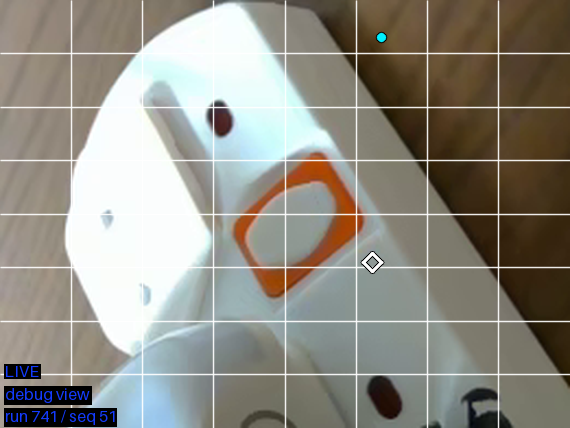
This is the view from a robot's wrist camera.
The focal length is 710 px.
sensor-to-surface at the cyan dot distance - 13 cm
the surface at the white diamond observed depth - 11 cm
